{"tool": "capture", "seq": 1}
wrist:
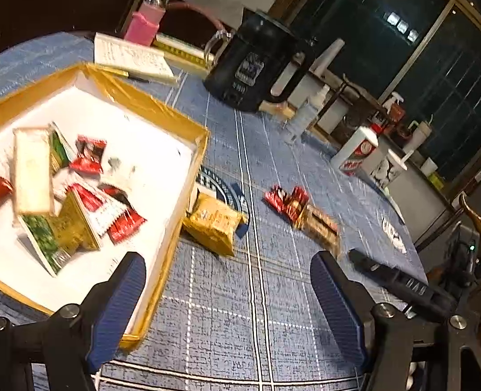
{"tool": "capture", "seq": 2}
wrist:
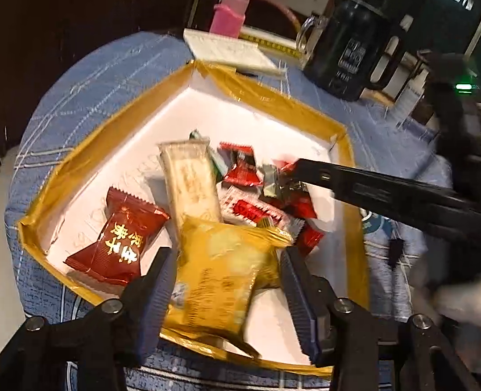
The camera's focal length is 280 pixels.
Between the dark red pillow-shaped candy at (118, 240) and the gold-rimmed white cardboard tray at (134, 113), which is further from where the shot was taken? The gold-rimmed white cardboard tray
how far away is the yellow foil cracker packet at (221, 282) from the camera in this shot 13.8 centimetres
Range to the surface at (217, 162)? 25.2 centimetres
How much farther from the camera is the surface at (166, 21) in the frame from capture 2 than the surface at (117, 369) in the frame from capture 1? 122.6 centimetres
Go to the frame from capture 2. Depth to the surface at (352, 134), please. 46.2 centimetres
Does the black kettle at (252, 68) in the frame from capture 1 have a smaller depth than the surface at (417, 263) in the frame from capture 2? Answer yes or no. No
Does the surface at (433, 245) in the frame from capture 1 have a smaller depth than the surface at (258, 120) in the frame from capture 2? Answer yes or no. No
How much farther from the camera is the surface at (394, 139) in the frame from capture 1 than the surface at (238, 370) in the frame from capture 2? 147.1 centimetres
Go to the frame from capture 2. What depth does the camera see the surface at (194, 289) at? 13.9 centimetres
